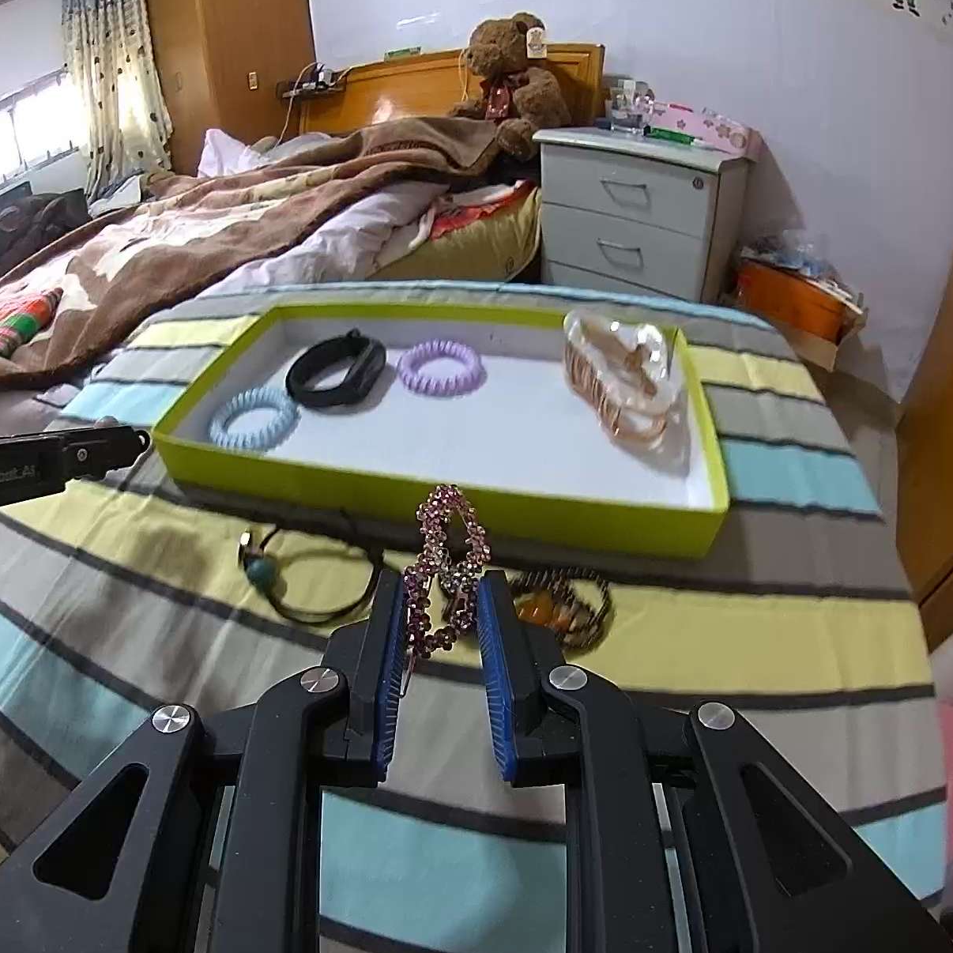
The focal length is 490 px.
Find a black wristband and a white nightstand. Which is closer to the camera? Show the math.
Black wristband: pixel (355, 388), depth ≈ 27.2 cm
White nightstand: pixel (636, 213), depth ≈ 82.4 cm
Depths: 27.2 < 82.4
Answer: black wristband
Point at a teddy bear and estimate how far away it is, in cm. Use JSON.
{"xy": [521, 96], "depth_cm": 89.2}
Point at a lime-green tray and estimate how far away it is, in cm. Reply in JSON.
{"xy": [636, 527], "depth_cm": 18.1}
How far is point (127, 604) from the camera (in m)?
0.19
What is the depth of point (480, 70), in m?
0.93
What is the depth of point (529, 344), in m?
0.30
